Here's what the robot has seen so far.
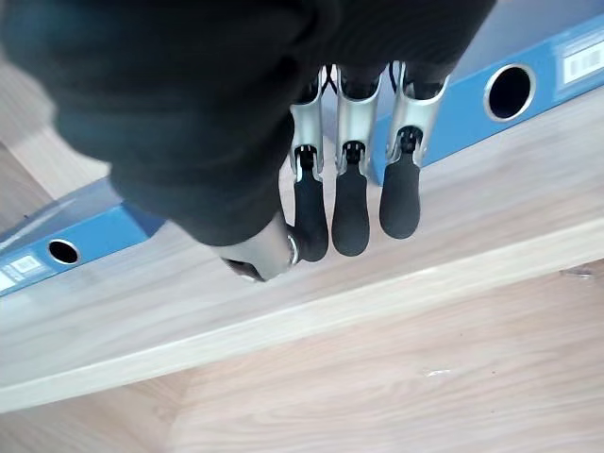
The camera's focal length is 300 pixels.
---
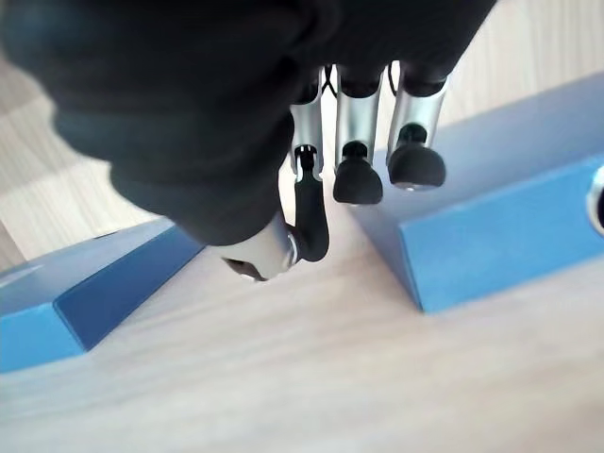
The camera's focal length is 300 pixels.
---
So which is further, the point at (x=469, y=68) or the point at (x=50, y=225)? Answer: the point at (x=50, y=225)
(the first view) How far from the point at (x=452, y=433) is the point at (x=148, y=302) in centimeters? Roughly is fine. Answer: 31 cm
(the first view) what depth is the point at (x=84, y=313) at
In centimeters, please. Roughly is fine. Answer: 21 cm
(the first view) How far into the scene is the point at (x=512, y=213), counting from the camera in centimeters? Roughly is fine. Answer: 13 cm
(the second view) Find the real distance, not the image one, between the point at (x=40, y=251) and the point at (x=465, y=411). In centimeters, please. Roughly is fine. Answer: 63 cm
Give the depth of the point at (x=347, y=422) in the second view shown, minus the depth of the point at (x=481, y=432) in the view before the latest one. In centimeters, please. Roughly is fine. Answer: -18 cm
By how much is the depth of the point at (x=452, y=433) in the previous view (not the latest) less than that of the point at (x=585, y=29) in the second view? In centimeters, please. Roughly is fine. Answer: 7 cm
